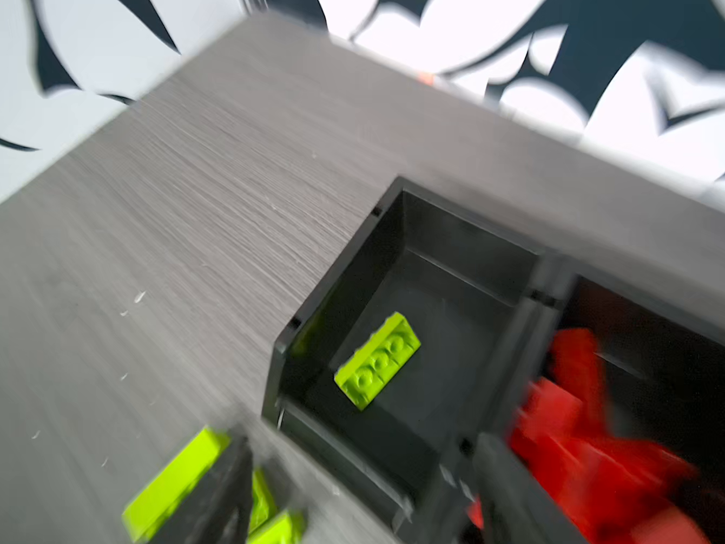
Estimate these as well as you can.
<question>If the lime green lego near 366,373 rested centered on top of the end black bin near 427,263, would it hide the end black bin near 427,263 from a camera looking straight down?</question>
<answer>No</answer>
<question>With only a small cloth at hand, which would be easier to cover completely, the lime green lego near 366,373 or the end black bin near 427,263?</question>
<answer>The lime green lego</answer>
